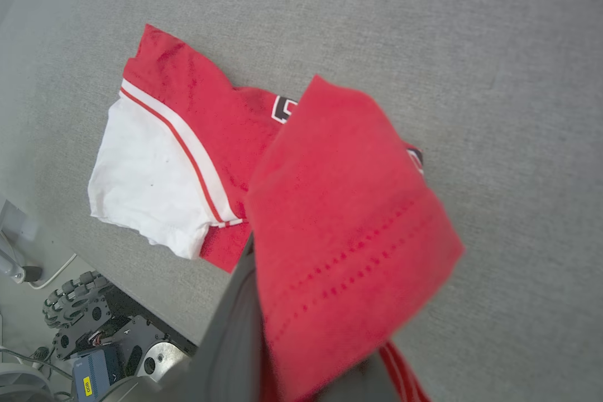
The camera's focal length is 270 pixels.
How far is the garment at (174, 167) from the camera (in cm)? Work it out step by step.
True size ~ 15.1 cm
Endpoints: (144, 235), (219, 69)
Apparent size = sqrt((219 - 144)**2 + (235 - 69)**2) = 182 px
Distance = focal length * true size / apparent size = 270 * 15.1 / 182 = 22.4 cm
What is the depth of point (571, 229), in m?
0.147
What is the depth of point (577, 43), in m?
0.161
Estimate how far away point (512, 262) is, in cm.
15.5
